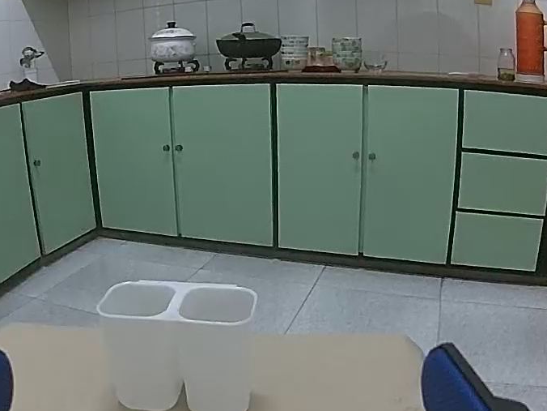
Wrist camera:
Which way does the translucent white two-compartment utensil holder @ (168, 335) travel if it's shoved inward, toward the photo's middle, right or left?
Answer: Right.
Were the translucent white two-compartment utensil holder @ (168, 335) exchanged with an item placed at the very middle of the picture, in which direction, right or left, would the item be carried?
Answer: Left.
